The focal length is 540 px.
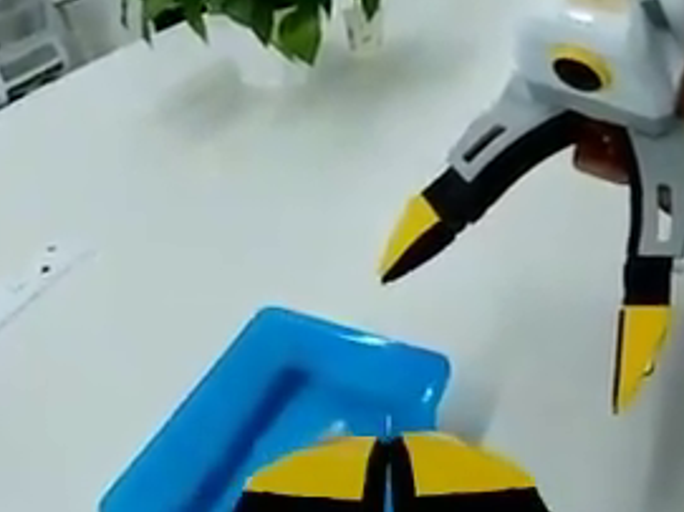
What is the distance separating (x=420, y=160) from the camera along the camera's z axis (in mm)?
561

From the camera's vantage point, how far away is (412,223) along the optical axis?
277 mm

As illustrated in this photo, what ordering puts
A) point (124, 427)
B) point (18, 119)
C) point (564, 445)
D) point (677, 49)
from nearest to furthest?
point (677, 49) → point (564, 445) → point (124, 427) → point (18, 119)

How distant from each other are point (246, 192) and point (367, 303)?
210 mm

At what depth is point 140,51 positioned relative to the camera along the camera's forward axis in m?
1.070

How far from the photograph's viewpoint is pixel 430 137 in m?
0.602

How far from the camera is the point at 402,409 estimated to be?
0.314 m

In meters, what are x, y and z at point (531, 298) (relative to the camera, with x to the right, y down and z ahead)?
(0.141, 0.034, 0.383)

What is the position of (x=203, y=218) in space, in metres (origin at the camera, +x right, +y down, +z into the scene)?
(-0.136, -0.035, 0.509)

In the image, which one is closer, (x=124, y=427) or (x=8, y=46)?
(x=124, y=427)

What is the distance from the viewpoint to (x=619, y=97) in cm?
19.4

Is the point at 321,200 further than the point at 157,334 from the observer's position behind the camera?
Yes

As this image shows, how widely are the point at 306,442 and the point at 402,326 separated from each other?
0.114m

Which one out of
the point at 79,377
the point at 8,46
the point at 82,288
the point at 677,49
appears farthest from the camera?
the point at 8,46

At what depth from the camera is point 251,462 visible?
0.973ft

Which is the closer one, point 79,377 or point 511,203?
point 79,377

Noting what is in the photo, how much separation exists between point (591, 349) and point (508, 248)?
12.5cm

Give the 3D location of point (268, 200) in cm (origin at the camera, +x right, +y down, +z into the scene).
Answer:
(-7.3, -5.4, 52.4)

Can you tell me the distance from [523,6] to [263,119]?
2.681 ft

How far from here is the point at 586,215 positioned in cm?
45.3

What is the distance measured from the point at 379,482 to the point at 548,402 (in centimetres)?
24.1

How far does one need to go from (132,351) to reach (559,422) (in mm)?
299

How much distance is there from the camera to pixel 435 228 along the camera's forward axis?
272 millimetres
